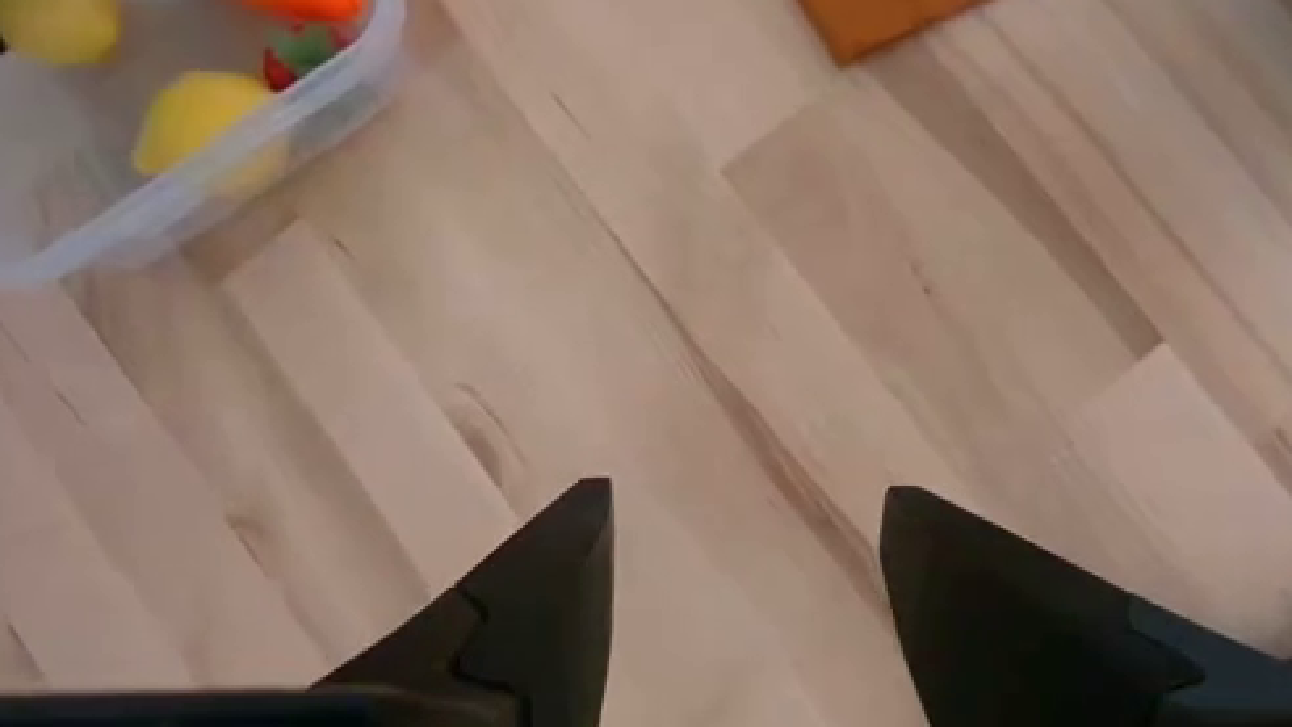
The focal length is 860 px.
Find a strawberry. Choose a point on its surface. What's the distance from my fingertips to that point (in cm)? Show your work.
Where the fingertips would meet: at (738, 520), depth ≈ 10.9 cm
Strawberry: at (290, 40), depth ≈ 29.9 cm
Ahead = object depth - fingertip depth = 29.9 - 10.9 = 19.0 cm
Right of the fingertips ≈ -14.0 cm
Down from the fingertips ≈ -13.6 cm
Total distance = √(ahead² + right² + down²) = √(19.0² + (-14.0)² + (-13.6)²) = 27.2 cm
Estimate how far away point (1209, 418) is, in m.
0.313
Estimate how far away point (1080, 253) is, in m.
0.319
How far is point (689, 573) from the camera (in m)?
0.319
